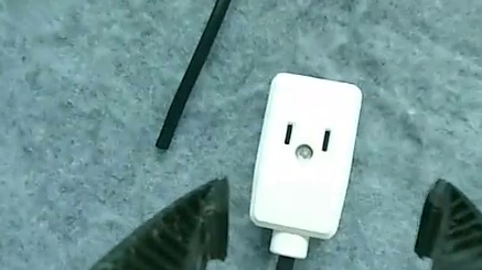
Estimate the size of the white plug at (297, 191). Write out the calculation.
Real size ≈ 5.9 cm
Opposite edges: (286, 256), (319, 78)
Size in the image = √((319 − 286)² + (256 − 78)²) = 181 px
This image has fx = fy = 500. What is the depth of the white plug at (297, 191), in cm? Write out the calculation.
Distance from the camera = focal length × real size / size in the image = 500 × 5.9 / 181 = 16.3 cm
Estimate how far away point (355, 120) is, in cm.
15.9
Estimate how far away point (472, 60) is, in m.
0.177
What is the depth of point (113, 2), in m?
0.193
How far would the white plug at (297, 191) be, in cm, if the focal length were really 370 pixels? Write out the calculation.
Distance from the camera = focal length × real size / size in the image = 370 × 5.9 / 181 = 12.1 cm
